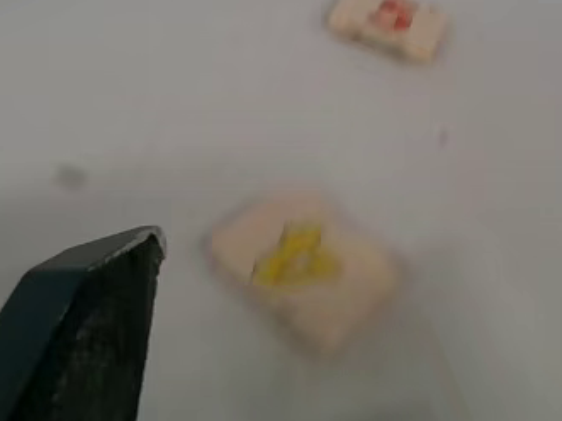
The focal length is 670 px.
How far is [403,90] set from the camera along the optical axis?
0.190 meters

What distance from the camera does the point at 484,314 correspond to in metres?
0.142

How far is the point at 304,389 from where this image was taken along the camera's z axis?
124mm

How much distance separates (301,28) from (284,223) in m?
0.080

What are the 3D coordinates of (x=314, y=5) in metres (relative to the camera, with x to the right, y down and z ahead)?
(0.011, -0.066, 0.212)

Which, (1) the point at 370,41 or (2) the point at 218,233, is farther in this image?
(1) the point at 370,41

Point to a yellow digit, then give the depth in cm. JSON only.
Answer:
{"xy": [296, 263], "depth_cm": 13.7}

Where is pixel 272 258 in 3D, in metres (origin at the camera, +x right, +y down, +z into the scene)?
(-0.002, 0.010, 0.137)

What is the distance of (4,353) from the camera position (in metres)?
0.065

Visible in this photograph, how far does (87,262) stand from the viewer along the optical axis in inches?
3.12

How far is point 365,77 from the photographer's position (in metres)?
0.191

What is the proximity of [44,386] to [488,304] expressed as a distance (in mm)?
104

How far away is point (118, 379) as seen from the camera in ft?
0.272

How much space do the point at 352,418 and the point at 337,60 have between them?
0.110m

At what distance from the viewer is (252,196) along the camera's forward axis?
154 millimetres

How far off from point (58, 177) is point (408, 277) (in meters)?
0.079
